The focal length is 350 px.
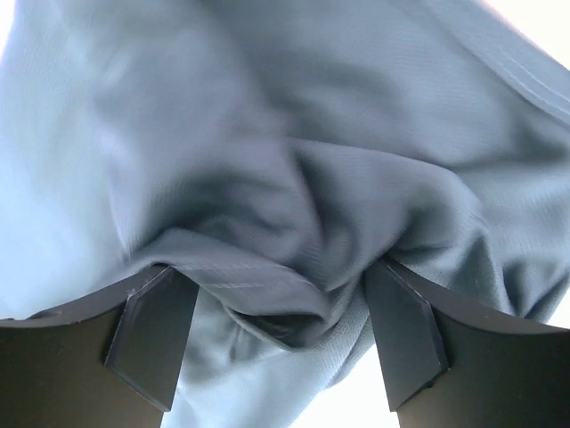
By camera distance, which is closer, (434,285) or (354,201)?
(434,285)

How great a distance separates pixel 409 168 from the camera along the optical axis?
4.56 inches

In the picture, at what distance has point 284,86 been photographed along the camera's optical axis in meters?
0.120

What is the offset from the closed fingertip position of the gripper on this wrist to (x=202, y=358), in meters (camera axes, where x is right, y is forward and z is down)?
(-0.034, 0.003, 0.046)

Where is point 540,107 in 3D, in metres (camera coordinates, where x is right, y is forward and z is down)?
(0.081, 0.111, -0.034)

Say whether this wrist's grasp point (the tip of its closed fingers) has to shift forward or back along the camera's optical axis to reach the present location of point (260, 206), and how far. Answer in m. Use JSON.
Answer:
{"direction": "back", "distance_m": 0.023}

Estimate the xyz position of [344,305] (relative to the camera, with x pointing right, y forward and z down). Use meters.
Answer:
(0.022, 0.134, 0.035)

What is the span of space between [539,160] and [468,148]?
0.078 ft

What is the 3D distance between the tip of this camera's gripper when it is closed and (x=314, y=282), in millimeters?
27

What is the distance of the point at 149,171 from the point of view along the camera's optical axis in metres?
0.127

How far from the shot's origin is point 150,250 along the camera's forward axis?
0.425ft

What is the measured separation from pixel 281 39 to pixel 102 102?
0.073m

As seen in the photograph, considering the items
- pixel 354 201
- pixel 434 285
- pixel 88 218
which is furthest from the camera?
pixel 88 218

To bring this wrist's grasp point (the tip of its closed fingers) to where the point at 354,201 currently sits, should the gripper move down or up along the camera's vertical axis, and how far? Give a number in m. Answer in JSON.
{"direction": "up", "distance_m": 0.022}

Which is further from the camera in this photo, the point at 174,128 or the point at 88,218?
the point at 88,218

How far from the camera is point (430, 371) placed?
0.264ft

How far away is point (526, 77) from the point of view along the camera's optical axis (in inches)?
4.27

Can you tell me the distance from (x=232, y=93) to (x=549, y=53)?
0.102 m

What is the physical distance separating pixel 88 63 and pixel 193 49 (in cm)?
4.5

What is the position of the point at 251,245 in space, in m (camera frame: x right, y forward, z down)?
(-0.013, 0.128, 0.012)

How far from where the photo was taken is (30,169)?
151 millimetres

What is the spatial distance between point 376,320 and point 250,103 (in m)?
0.090

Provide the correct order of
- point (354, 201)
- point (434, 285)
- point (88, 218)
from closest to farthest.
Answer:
point (434, 285) < point (354, 201) < point (88, 218)

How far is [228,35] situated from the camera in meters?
0.118

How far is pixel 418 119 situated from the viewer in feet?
0.380

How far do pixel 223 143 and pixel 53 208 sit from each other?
9.3cm

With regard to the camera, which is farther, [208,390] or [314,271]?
[208,390]
